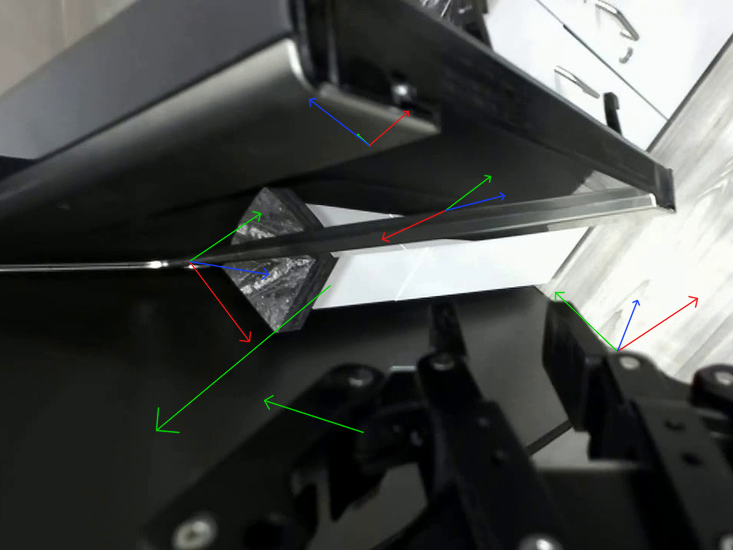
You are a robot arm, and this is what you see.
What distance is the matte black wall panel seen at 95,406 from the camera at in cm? 43.5 cm
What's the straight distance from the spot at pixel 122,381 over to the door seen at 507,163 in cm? 37.8 cm
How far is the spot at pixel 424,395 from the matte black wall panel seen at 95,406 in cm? 39.3 cm
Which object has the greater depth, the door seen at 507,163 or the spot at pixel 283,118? The door seen at 507,163
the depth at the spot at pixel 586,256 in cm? 122.6 cm
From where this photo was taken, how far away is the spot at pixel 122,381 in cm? 46.5 cm
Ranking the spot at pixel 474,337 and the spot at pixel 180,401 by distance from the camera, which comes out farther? The spot at pixel 474,337
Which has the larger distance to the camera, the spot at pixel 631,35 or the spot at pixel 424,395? The spot at pixel 631,35
